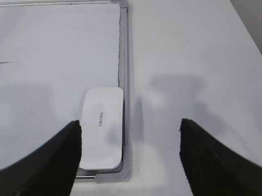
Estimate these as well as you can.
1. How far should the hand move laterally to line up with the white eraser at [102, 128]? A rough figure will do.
left by 4cm
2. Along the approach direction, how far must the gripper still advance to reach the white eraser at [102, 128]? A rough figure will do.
roughly 14cm
